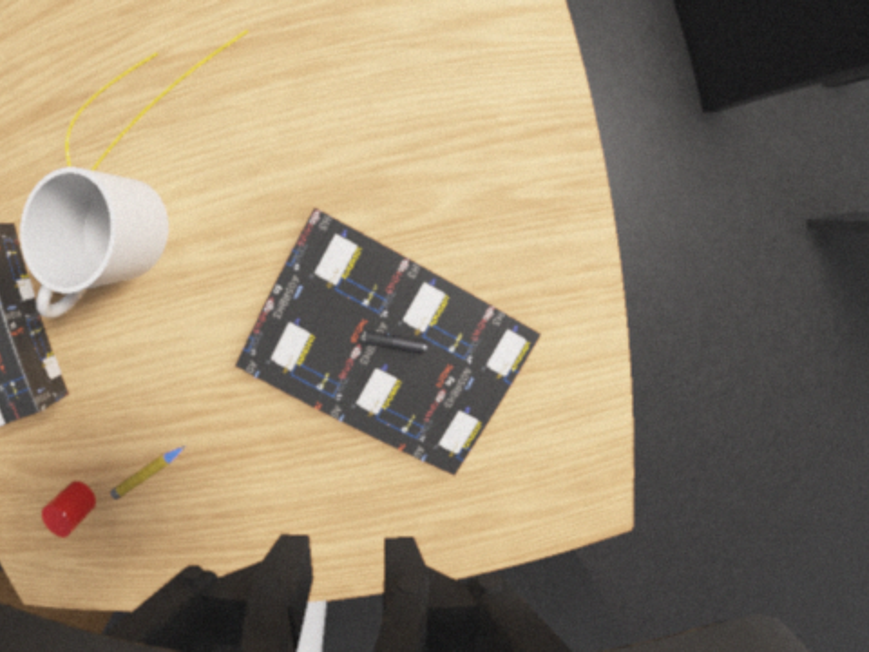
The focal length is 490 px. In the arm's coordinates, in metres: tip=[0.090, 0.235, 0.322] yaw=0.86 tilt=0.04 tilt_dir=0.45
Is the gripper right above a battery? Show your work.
Battery: pixel (395, 343)
Going straight down, the gripper lands at: (364, 334)
Error right in the picture ≈ 0.024 m
Error up in the picture ≈ -0.005 m
Picture right, in the arm's axes = (cos(yaw), sin(yaw)) = (cos(0.86), sin(0.86)) = (0.652, 0.758)
Picture up, in the arm's axes = (-sin(yaw), cos(yaw)) = (-0.758, 0.652)
Move = error right × picture right + error up × picture up = 0.024 × (0.652, 0.758) + (-0.005) × (-0.758, 0.652) = (0.019, 0.015) m
Target = tip + move = (0.090, 0.235) + (0.019, 0.015) = (0.109, 0.250) m
Length of the move = √(0.019² + 0.015²) = 0.024 m
Lined up (within 0.02 m)? 0.024 ≥ 0.02, so no
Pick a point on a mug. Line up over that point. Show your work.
Mug: pixel (82, 232)
Going straight down, the gripper lands at: (364, 334)
Error right in the picture ≈ -0.233 m
Error up in the picture ≈ 0.086 m
Picture right, in the arm's axes = (cos(yaw), sin(yaw)) = (cos(0.86), sin(0.86)) = (0.652, 0.758)
Picture up, in the arm's axes = (-sin(yaw), cos(yaw)) = (-0.758, 0.652)
Move = error right × picture right + error up × picture up = -0.233 × (0.652, 0.758) + 0.086 × (-0.758, 0.652) = (-0.217, -0.121) m
Target = tip + move = (0.090, 0.235) + (-0.217, -0.121) = (-0.127, 0.114) m
Length of the move = √((-0.217)² + (-0.121)²) = 0.248 m
Already lined up (within 0.02 m)? 0.248 ≥ 0.02, so no
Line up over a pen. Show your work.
Pen: pixel (145, 473)
Going straight down, the gripper lands at: (364, 334)
Error right in the picture ≈ -0.194 m
Error up in the picture ≈ -0.122 m
Picture right, in the arm's axes = (cos(yaw), sin(yaw)) = (cos(0.86), sin(0.86)) = (0.652, 0.758)
Picture up, in the arm's axes = (-sin(yaw), cos(yaw)) = (-0.758, 0.652)
Move = error right × picture right + error up × picture up = -0.194 × (0.652, 0.758) + (-0.122) × (-0.758, 0.652) = (-0.034, -0.227) m
Target = tip + move = (0.090, 0.235) + (-0.034, -0.227) = (0.056, 0.008) m
Length of the move = √((-0.034)² + (-0.227)²) = 0.230 m
Already lined up (within 0.02 m)? 0.230 ≥ 0.02, so no
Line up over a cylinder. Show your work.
Cylinder: pixel (69, 509)
Going straight down, the gripper lands at: (364, 334)
Error right in the picture ≈ -0.266 m
Error up in the picture ≈ -0.150 m
Picture right, in the arm's axes = (cos(yaw), sin(yaw)) = (cos(0.86), sin(0.86)) = (0.652, 0.758)
Picture up, in the arm's axes = (-sin(yaw), cos(yaw)) = (-0.758, 0.652)
Move = error right × picture right + error up × picture up = -0.266 × (0.652, 0.758) + (-0.150) × (-0.758, 0.652) = (-0.060, -0.299) m
Target = tip + move = (0.090, 0.235) + (-0.060, -0.299) = (0.030, -0.064) m
Length of the move = √((-0.060)² + (-0.299)²) = 0.305 m
Already lined up (within 0.02 m)? 0.305 ≥ 0.02, so no
